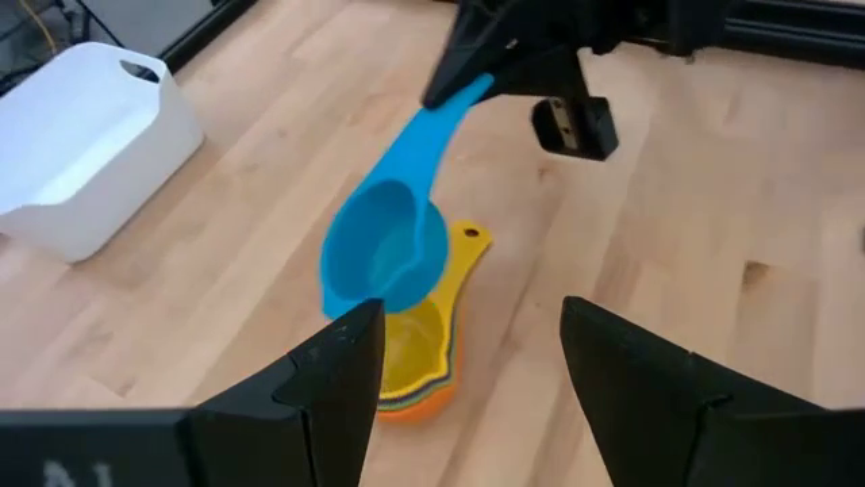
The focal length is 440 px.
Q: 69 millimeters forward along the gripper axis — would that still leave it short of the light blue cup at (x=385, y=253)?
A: yes
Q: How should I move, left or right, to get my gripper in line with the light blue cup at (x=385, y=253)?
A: left
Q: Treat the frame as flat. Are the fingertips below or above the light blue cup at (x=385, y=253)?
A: below
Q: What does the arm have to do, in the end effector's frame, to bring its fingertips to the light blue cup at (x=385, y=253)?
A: left 36 millimeters, down 23 millimeters, forward 110 millimeters
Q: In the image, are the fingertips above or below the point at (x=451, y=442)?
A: above
